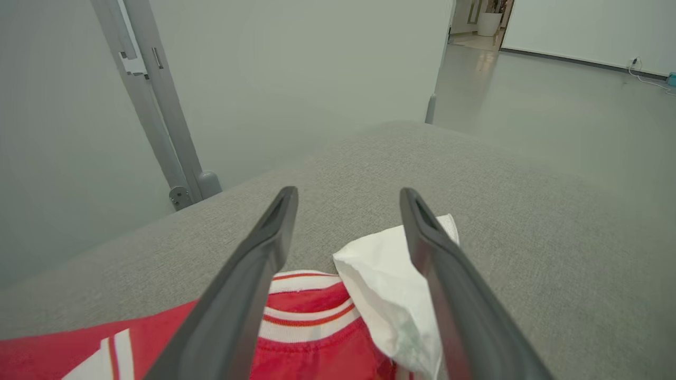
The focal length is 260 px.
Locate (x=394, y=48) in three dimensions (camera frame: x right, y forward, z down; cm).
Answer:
(19.5, 86.2, -44.9)

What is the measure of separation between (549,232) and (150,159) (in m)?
0.635

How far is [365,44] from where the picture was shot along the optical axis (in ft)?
2.503

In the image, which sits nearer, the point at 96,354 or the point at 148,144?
the point at 96,354

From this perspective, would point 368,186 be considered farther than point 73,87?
No

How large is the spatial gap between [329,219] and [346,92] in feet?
1.992

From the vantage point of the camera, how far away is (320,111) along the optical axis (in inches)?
29.44

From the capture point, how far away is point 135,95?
43.4 cm

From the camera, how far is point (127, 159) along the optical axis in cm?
46.1

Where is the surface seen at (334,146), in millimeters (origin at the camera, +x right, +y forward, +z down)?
(-4, 454, -62)

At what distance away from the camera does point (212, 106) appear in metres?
0.539

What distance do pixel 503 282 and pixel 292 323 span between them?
179 millimetres

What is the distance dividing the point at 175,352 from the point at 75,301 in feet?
0.797

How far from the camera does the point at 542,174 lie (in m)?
0.370

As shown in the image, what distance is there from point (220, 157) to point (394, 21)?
26.37 inches

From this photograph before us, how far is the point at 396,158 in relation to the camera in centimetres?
39.7

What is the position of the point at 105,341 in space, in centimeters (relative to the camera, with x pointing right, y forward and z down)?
(-14.7, 15.5, 10.2)

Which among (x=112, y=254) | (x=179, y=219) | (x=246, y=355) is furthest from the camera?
(x=179, y=219)

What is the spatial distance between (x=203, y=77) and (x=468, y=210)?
1.715 ft

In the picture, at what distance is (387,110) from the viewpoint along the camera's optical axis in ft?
3.204

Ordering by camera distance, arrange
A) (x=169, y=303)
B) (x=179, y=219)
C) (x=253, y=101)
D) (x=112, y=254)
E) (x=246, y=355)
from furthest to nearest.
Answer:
(x=253, y=101) → (x=179, y=219) → (x=112, y=254) → (x=169, y=303) → (x=246, y=355)

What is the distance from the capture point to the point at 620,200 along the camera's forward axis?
1.040ft

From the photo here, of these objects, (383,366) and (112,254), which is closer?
(383,366)
